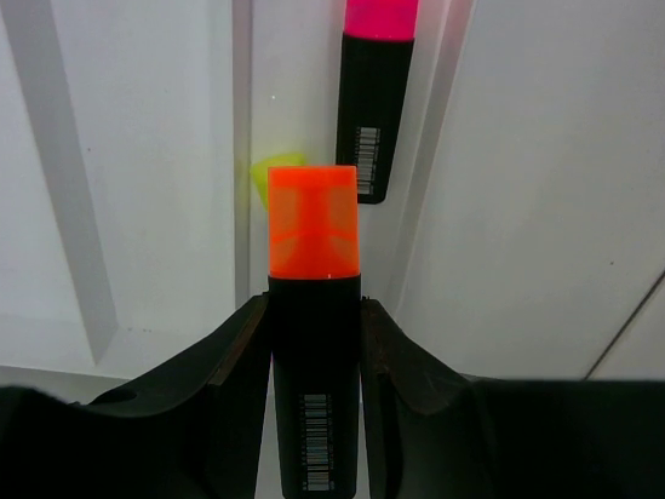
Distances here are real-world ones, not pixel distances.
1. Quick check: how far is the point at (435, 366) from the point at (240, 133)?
15.7cm
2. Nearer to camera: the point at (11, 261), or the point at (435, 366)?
The point at (435, 366)
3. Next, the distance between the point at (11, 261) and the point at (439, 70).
24.8cm
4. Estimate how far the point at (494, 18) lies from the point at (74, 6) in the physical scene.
16.7cm
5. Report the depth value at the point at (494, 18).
18.4cm
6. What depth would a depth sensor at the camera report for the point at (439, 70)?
19.4cm
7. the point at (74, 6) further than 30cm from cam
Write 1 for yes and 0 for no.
0
